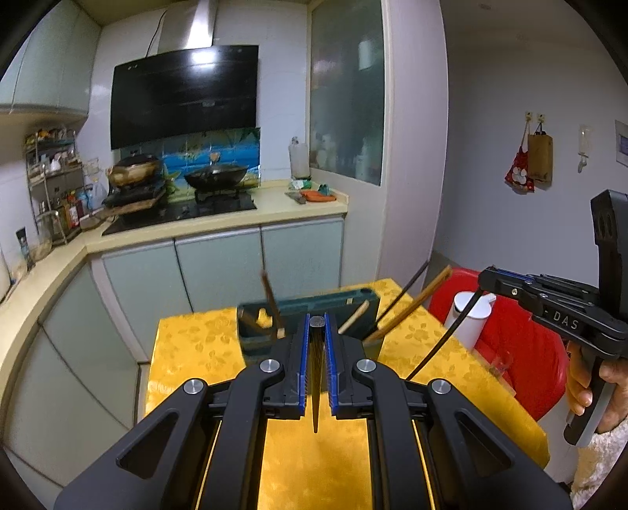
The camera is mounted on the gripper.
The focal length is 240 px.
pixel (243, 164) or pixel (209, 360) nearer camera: pixel (209, 360)
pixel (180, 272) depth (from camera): 90.7 cm
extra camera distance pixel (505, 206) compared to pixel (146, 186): 57.4 cm
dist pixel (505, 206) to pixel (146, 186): 233.8 cm
